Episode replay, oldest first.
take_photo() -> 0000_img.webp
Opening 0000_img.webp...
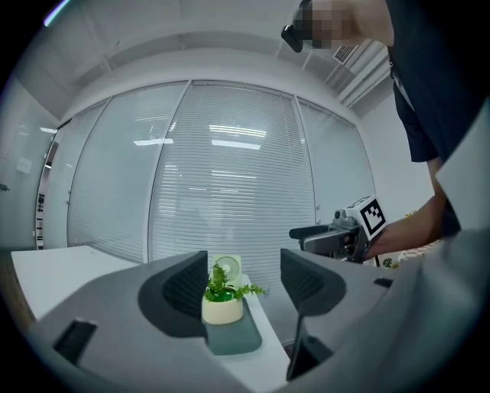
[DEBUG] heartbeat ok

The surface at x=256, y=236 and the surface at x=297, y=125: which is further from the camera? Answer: Comparing how far the surface at x=256, y=236 and the surface at x=297, y=125 are from the camera, the farther is the surface at x=297, y=125.
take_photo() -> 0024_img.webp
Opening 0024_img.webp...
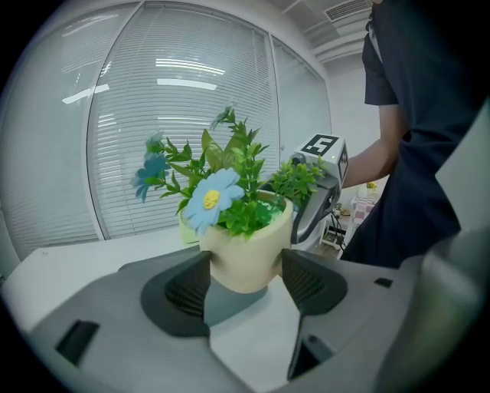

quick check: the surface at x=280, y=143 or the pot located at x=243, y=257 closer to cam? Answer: Weighing the surface at x=280, y=143 against the pot located at x=243, y=257 for camera distance, the nearer is the pot located at x=243, y=257.
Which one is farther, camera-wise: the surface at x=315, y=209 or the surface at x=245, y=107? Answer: Of the surface at x=315, y=209 and the surface at x=245, y=107, the one with the larger depth is the surface at x=245, y=107.
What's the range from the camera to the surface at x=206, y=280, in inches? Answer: The depth at the surface at x=206, y=280 is 3.0 inches.
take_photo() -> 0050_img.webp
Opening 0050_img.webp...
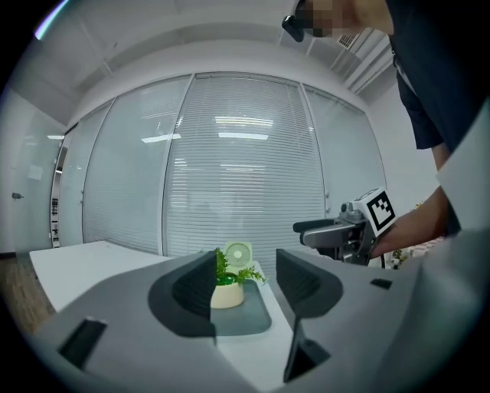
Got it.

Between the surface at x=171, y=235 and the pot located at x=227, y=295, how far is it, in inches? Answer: The real-world distance between the pot located at x=227, y=295 and the surface at x=171, y=235 is approximately 21.4 inches.
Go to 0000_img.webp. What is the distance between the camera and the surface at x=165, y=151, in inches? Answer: Along the camera's viewing axis, the surface at x=165, y=151 is 24.3 inches out.
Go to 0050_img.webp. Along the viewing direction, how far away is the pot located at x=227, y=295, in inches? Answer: The depth at the pot located at x=227, y=295 is 9.6 inches.
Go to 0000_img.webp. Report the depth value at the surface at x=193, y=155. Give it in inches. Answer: The camera is separated from the surface at x=193, y=155 by 25.4 inches.
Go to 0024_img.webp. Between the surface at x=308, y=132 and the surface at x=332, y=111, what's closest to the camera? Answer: Of the two, the surface at x=308, y=132 and the surface at x=332, y=111, the one nearest the camera is the surface at x=308, y=132.
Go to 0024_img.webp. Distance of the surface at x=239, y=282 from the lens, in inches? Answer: Seen from the camera, the surface at x=239, y=282 lies at a depth of 3.4 inches.
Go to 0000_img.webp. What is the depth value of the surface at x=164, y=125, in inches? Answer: From the lens, the surface at x=164, y=125 is about 24.9 inches away.
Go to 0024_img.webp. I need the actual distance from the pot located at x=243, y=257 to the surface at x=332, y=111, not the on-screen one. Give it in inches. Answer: The straight-line distance between the pot located at x=243, y=257 and the surface at x=332, y=111 is 69.3 inches.
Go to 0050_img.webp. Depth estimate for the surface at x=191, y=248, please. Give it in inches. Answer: The surface at x=191, y=248 sits 24.3 inches from the camera.
